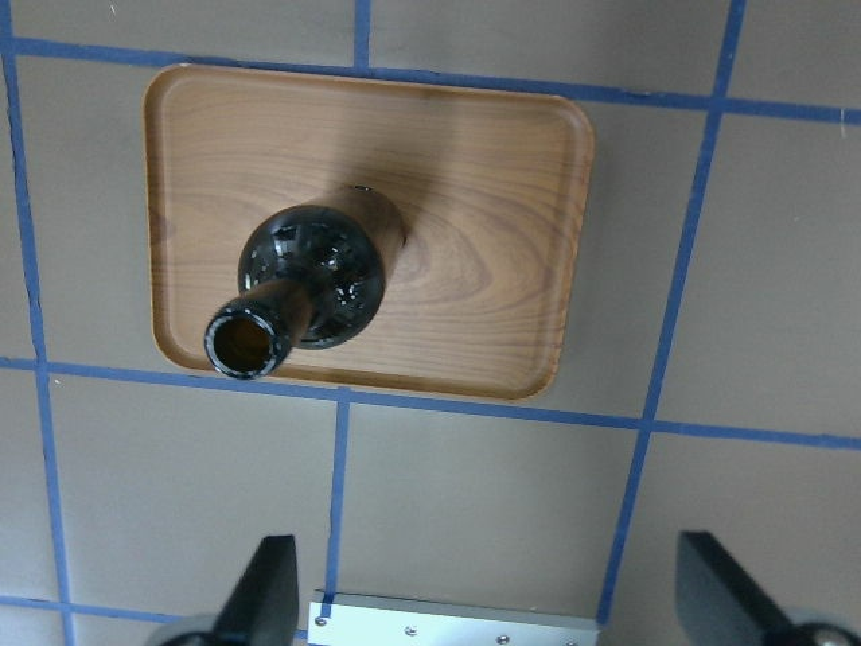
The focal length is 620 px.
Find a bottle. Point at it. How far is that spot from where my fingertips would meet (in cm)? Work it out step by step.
Where the fingertips would meet: pixel (482, 549), depth: about 16.0 cm
Bottle: pixel (318, 263), depth: about 28.3 cm
Ahead = object depth - fingertip depth = 28.3 - 16.0 = 12.3 cm
Right of the fingertips: about -6.5 cm
Down from the fingertips: about -8.6 cm
Distance = sqrt(ahead^2 + right^2 + down^2) = sqrt(12.3^2 + (-6.5)^2 + (-8.6)^2) = 16.4 cm
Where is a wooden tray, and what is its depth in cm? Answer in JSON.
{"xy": [482, 168], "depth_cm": 43.9}
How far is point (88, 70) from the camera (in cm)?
42.8
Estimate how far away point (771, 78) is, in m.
0.417
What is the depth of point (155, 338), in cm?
47.5
